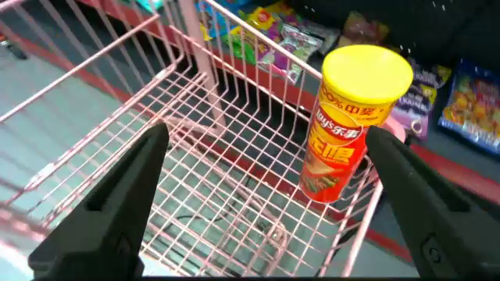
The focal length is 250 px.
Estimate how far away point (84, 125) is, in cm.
107.3
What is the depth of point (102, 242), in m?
0.069
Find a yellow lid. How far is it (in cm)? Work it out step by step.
Position in the image: (367, 72)
Opposite edges: (323, 74), (412, 74)
Size in the image = 412 − 323 = 89 px
True size ≈ 7.1 cm
Depth = focal length × true size / size in the image = 250 × 7.1 / 89 = 19.9 cm
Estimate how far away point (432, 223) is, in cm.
8.2
